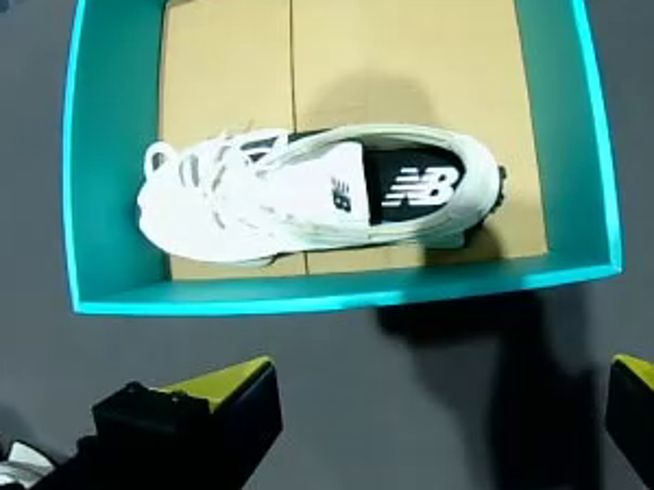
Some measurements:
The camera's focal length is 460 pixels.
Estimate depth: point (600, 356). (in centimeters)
36.7
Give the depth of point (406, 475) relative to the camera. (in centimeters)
40.4
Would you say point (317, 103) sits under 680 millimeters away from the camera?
Yes.
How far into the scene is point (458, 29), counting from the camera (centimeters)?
37.3
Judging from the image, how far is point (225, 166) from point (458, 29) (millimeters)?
238
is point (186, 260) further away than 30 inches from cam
No.
